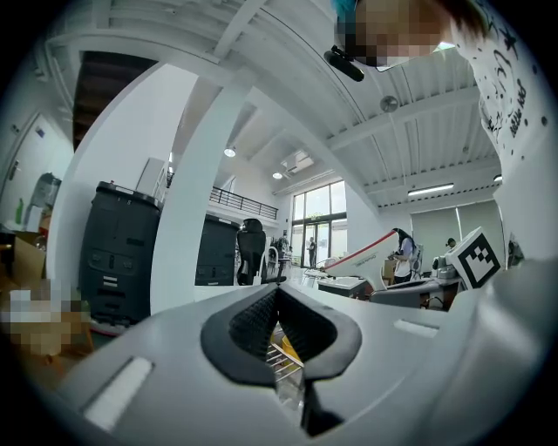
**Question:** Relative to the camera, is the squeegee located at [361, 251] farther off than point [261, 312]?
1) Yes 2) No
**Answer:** 1

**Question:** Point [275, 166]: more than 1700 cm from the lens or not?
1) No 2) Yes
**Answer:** 1

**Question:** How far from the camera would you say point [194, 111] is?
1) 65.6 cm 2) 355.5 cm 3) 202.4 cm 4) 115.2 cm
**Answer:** 2

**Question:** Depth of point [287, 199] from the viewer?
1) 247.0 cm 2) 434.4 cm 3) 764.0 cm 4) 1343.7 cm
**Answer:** 3

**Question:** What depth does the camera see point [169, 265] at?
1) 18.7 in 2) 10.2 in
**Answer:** 1

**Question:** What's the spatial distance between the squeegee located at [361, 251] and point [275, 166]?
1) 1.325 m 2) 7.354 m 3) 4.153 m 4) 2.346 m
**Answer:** 2

